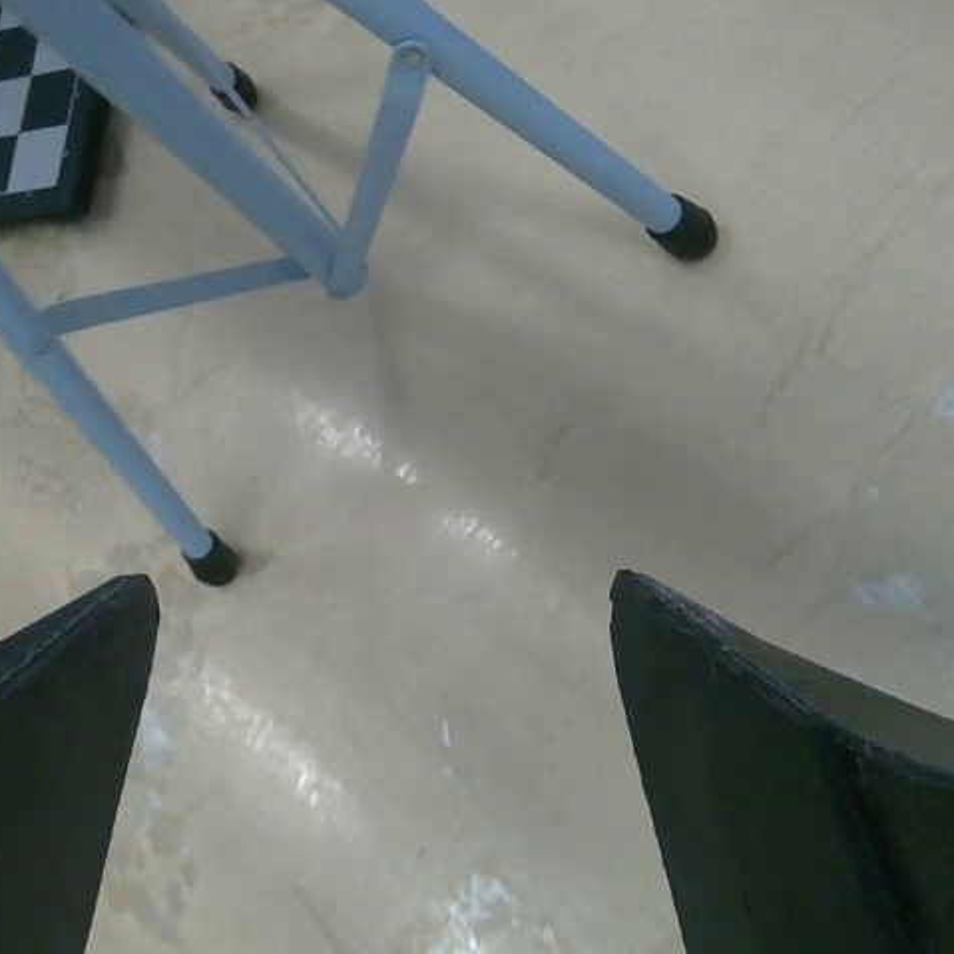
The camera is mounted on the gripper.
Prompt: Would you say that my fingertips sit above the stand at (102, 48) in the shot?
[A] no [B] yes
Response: A

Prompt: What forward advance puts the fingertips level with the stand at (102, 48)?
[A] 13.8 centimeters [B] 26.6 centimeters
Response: A

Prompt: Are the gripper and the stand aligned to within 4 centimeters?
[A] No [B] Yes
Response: A

